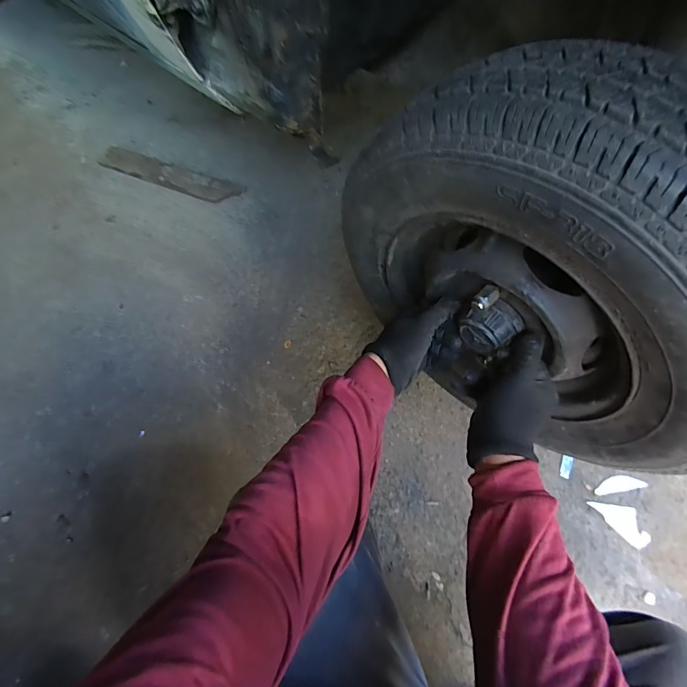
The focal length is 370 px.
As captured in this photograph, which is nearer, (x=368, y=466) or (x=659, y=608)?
(x=368, y=466)

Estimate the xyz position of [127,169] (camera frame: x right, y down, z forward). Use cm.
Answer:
(-67.3, -54.2, 116.1)

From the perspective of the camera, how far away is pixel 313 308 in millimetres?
970

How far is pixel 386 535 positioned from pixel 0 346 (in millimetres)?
1008

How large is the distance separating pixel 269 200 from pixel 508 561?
106.2 centimetres

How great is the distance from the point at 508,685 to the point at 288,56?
0.66 meters

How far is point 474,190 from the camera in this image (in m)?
0.33

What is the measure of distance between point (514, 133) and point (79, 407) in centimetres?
96.8

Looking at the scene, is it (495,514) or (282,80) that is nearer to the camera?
(495,514)

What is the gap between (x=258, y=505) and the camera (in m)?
0.33

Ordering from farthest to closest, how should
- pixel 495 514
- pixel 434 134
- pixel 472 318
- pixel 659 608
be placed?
pixel 659 608 > pixel 472 318 > pixel 495 514 > pixel 434 134

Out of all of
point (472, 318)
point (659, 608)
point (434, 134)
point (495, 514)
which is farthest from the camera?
point (659, 608)

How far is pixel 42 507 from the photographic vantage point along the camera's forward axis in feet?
2.54

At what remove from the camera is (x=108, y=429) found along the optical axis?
83.0cm

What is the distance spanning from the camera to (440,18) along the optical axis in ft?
1.78

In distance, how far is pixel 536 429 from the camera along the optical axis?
407mm

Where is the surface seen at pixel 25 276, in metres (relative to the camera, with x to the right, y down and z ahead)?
(-0.861, -0.181, 1.012)

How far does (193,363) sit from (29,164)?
0.95 metres

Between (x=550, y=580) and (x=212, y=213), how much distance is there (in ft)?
3.67

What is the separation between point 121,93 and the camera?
131.1cm

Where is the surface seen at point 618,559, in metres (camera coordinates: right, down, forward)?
(0.557, 0.437, 0.756)

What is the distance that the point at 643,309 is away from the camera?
288 mm

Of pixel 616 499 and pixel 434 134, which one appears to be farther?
pixel 616 499
